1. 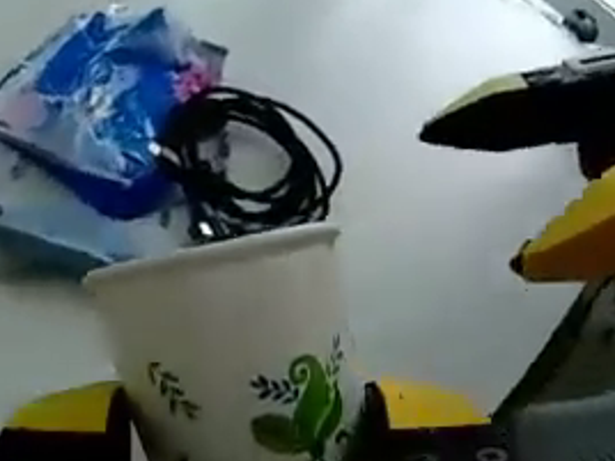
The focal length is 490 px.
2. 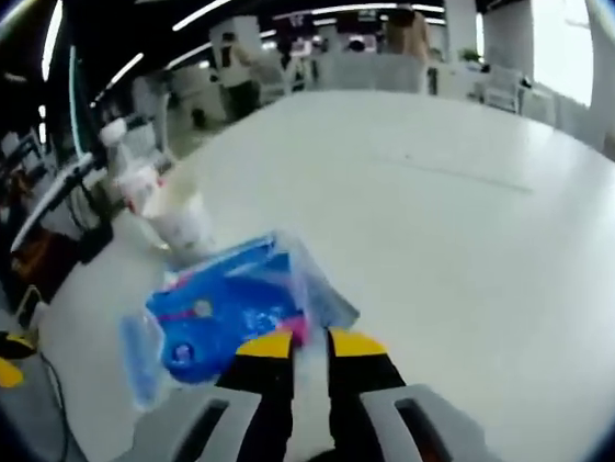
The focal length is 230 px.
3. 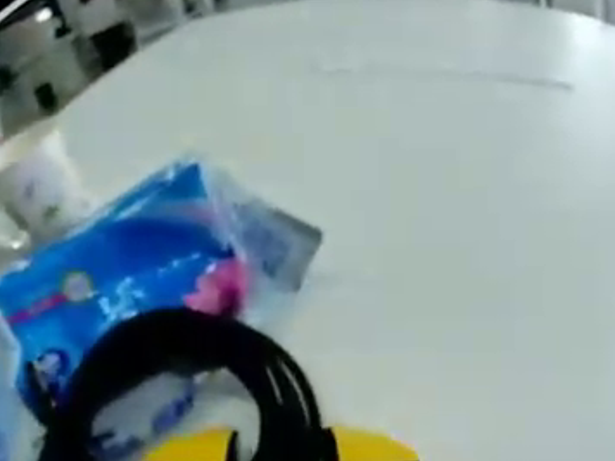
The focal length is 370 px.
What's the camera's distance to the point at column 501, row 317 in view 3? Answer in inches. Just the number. 5.5
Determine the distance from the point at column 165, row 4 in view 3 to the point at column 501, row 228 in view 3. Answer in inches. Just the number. 114.6
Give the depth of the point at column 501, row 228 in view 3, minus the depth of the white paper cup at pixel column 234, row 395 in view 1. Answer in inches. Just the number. 3.4
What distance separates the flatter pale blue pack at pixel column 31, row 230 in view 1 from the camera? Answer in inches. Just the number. 7.1
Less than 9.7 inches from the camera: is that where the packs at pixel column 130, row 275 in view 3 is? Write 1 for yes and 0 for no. 1
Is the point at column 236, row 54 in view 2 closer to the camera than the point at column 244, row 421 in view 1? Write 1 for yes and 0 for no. 0
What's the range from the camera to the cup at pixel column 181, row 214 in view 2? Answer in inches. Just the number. 7.3
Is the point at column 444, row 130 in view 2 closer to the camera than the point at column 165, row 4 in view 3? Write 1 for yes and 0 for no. 1
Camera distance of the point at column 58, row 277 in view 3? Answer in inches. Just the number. 5.9
